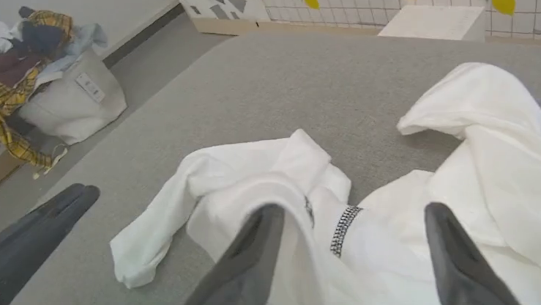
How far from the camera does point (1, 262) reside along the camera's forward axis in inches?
8.64

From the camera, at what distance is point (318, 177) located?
0.273 metres

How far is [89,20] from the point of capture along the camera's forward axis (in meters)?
1.923

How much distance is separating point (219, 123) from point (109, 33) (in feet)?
5.916

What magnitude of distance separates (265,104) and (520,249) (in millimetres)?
309

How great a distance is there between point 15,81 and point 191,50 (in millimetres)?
657

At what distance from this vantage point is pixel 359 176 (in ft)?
0.933

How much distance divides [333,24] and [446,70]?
0.897 metres

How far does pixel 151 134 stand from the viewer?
0.504m

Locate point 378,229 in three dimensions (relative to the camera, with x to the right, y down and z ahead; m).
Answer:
(0.063, 0.045, 0.203)

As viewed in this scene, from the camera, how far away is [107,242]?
1.263ft

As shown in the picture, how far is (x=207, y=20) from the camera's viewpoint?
5.589ft

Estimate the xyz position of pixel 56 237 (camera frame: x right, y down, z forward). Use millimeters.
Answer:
(-126, 51, 236)

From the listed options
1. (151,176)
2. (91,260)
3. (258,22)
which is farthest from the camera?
(258,22)

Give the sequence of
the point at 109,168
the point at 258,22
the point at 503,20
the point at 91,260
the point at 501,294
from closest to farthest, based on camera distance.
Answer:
the point at 501,294, the point at 91,260, the point at 109,168, the point at 503,20, the point at 258,22

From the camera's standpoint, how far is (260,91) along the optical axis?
45.6 centimetres

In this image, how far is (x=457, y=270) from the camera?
71 mm

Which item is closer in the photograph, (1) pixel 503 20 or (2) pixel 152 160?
(2) pixel 152 160

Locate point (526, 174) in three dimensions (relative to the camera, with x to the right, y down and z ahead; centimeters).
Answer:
(14.9, 1.2, 18.7)

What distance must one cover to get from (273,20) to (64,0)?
1.063 m

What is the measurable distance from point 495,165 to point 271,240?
179 millimetres

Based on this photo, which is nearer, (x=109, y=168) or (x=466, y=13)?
(x=109, y=168)
